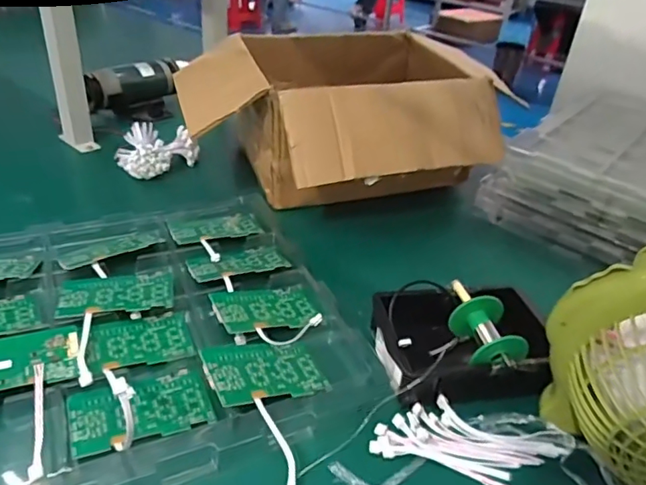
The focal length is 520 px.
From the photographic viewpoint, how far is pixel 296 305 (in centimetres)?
68.1

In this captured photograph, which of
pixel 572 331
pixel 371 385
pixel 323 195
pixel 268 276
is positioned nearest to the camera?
pixel 572 331

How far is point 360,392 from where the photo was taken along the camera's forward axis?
1.891ft

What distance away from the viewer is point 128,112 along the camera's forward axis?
3.922 feet

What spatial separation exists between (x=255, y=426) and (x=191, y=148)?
0.64 m

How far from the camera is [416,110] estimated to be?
0.80 meters

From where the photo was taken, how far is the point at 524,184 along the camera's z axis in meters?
0.84

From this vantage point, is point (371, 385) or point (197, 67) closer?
point (371, 385)

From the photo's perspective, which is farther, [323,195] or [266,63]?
[266,63]

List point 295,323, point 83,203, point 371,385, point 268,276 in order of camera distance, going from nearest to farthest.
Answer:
point 371,385 < point 295,323 < point 268,276 < point 83,203

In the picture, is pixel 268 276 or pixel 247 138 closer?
pixel 268 276

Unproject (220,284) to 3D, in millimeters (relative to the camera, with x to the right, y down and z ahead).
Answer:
(-138, 56, 700)

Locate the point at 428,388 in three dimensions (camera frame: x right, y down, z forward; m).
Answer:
(0.116, 0.161, 0.570)

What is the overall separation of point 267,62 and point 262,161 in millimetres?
278

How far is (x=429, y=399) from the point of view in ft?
1.86

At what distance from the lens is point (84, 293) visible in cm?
64.1

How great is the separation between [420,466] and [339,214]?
20.24 inches

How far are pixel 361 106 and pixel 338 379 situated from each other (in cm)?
40.7

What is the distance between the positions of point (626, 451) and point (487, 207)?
57.8cm

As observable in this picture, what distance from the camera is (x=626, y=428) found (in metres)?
0.41

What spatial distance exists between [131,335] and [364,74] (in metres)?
0.78

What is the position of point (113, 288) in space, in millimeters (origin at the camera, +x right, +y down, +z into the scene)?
(-264, 58, 654)

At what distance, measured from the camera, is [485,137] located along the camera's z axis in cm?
86.0
